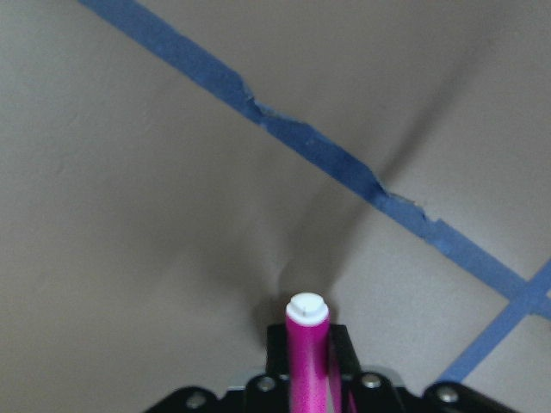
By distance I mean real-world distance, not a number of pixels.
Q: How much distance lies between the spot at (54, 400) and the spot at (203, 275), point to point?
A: 9 centimeters.
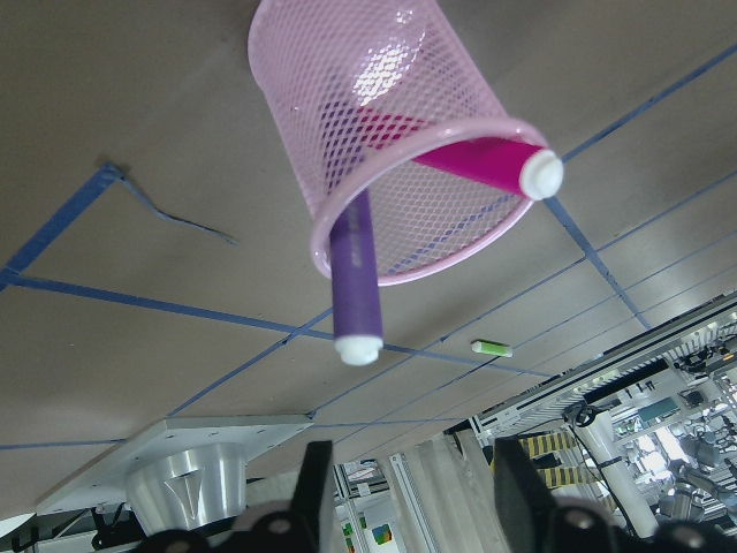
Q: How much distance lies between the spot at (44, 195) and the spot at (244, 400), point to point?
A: 40 centimeters.
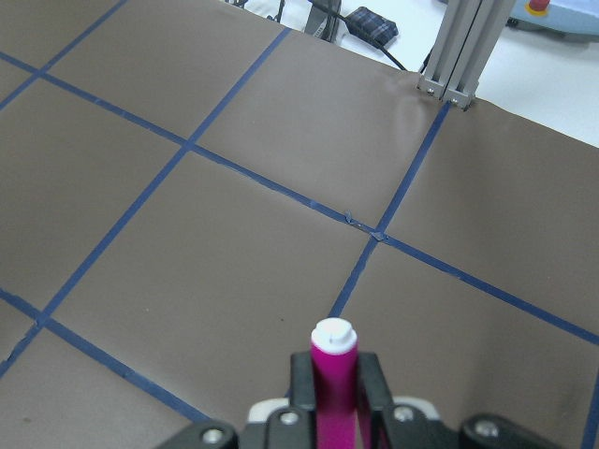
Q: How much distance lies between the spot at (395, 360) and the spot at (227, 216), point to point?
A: 23 centimeters.
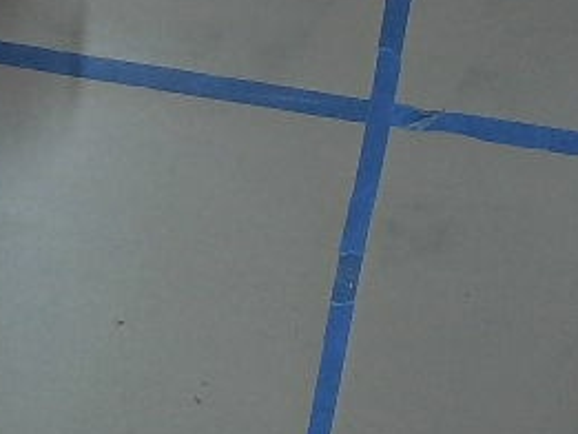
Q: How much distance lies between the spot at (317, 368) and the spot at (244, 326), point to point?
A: 4 centimeters.
